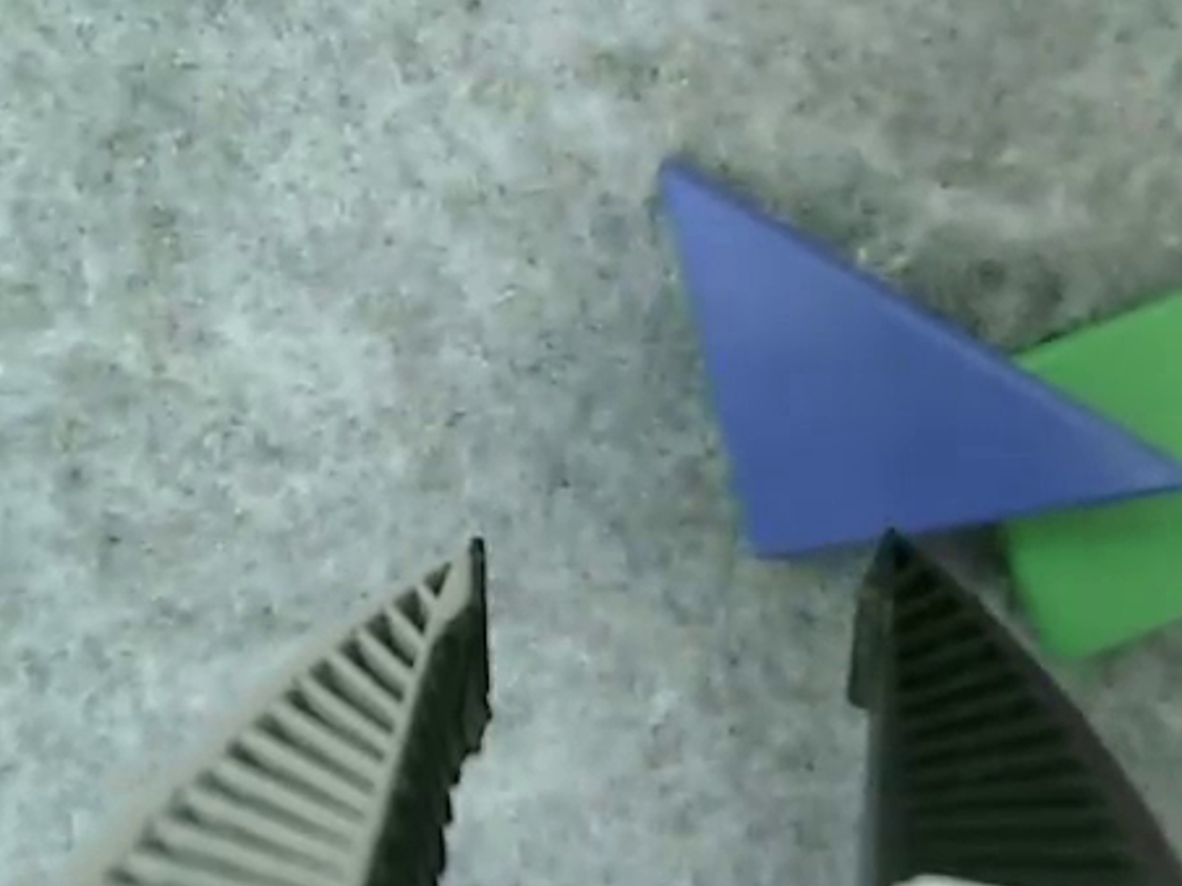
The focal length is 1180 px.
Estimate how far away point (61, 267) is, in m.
0.15
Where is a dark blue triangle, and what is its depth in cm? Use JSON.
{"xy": [869, 416], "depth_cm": 13.2}
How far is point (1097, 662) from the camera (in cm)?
14.8
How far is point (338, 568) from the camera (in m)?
0.15
